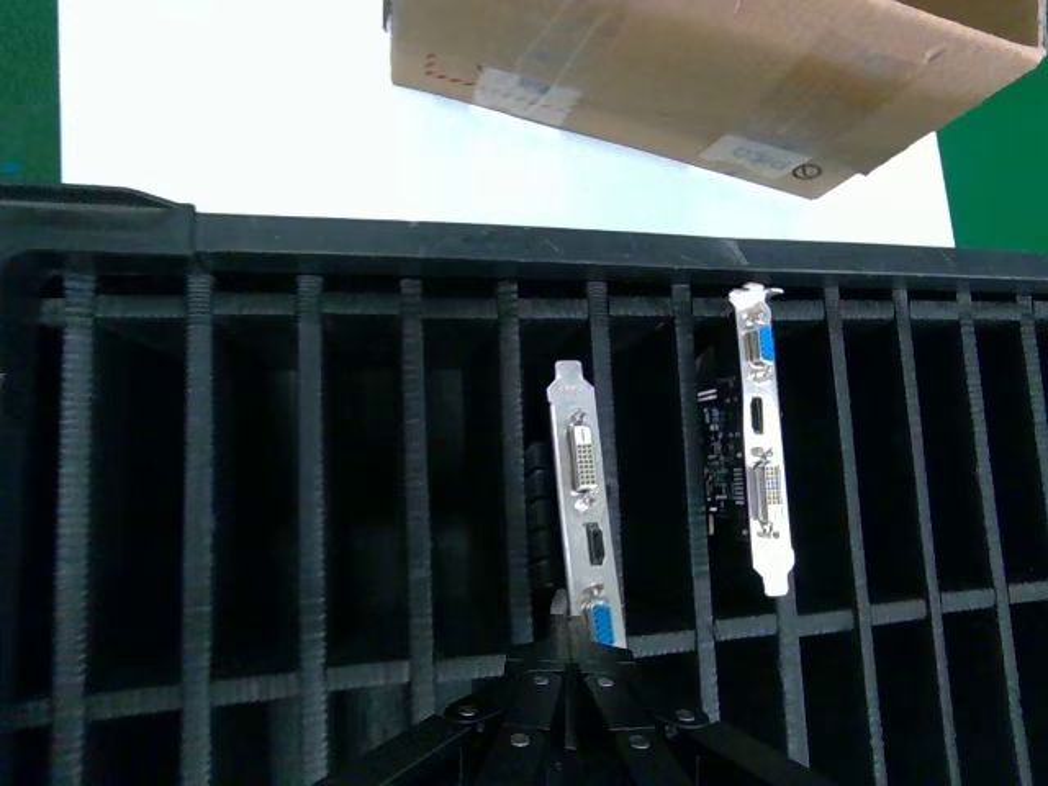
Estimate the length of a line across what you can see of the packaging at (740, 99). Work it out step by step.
Actual span ≈ 29.4 cm
Edges: (457, 99), (984, 99)
Apparent span = 984 − 457 = 527 px
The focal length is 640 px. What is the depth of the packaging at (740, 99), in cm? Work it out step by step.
Depth = focal length × actual span / apparent span = 640 × 29.4 / 527 = 35.7 cm
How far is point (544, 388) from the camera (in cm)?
27.9
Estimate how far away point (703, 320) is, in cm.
28.8
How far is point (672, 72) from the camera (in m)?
0.356
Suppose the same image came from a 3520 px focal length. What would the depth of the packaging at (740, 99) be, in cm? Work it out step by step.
Depth = focal length × actual span / apparent span = 3520 × 29.4 / 527 = 196.4 cm
